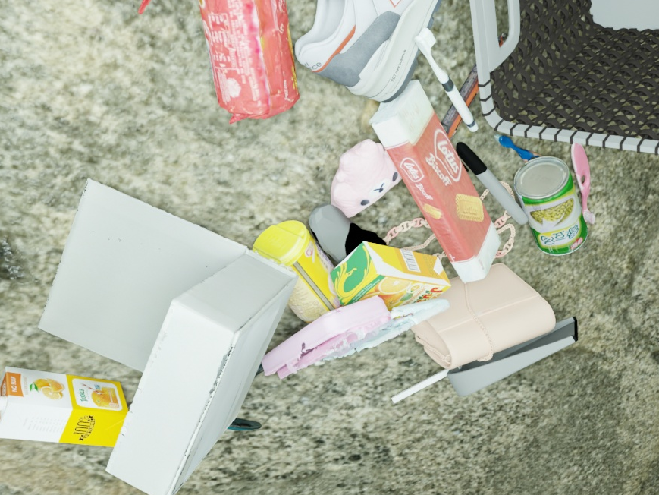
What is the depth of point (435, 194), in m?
0.729
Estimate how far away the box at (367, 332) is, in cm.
75.8
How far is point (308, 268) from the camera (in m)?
0.713
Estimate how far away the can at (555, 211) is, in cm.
86.4
